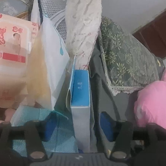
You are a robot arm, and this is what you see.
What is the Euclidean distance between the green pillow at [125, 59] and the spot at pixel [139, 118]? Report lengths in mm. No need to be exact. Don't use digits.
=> One hundred eighty-three millimetres.
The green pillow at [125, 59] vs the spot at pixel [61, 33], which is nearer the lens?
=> The spot at pixel [61, 33].
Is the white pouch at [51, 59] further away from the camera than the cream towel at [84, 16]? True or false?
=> False.
